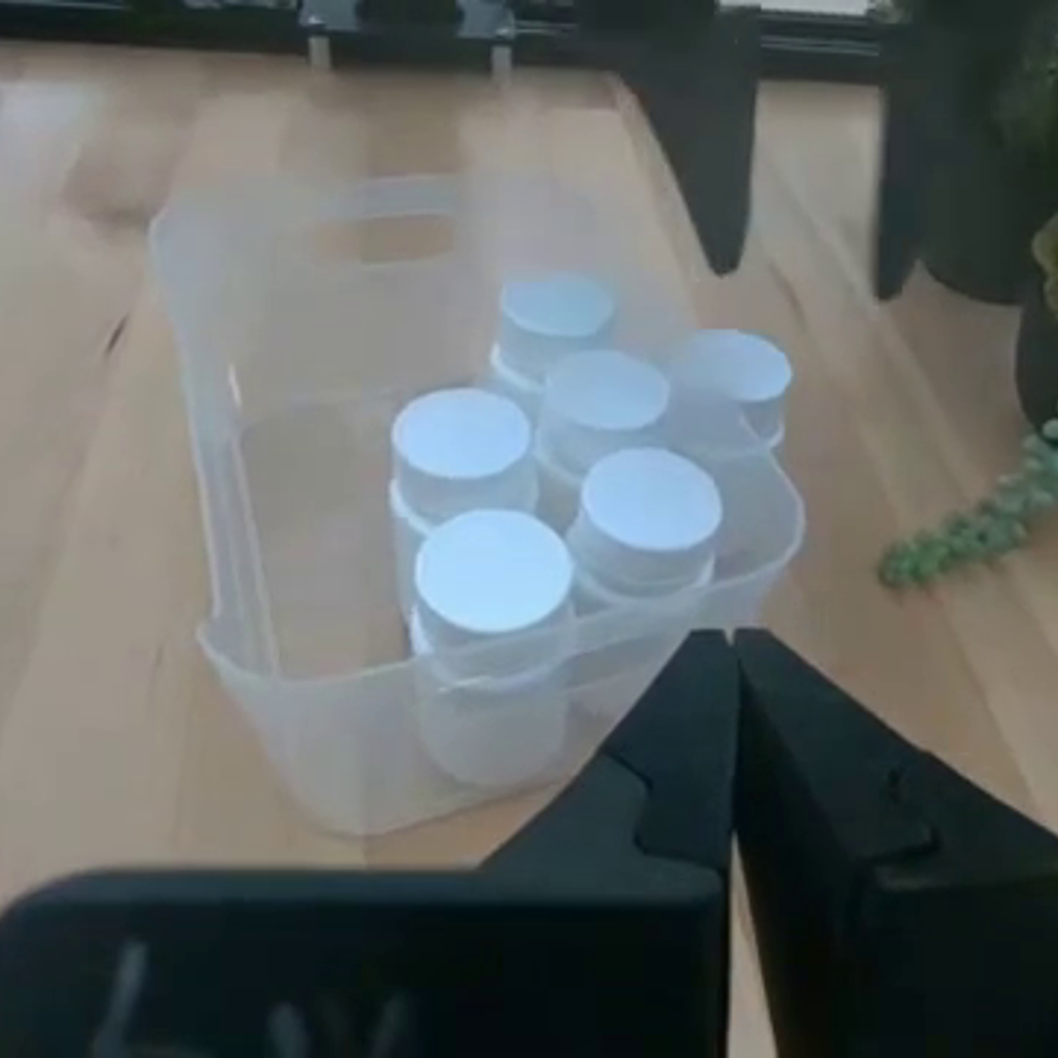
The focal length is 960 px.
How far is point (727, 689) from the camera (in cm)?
8.6
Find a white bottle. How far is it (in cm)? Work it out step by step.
Pixel: (462, 427)
Edge pixels: (392, 507), (536, 494)
Size in pixels = sqrt((536 - 392)**2 + (507 - 494)**2) = 145 px
True size ~ 3.7 cm
Distance = focal length * true size / size in pixels = 960 * 3.7 / 145 = 24.5 cm
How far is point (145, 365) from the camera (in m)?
0.362
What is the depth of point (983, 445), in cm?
39.1
